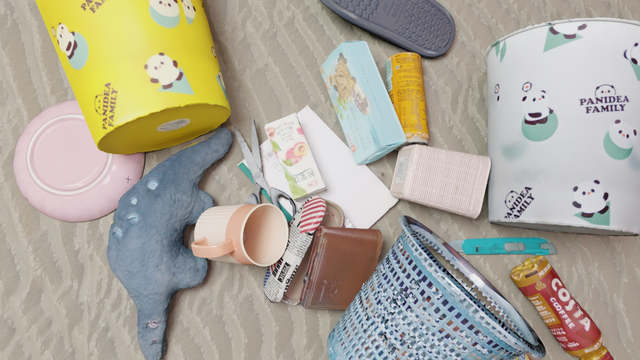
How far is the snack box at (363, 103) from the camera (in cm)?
69.7
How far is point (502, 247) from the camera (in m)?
0.70
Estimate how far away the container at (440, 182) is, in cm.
66.7
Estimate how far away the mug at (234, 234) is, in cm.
61.9
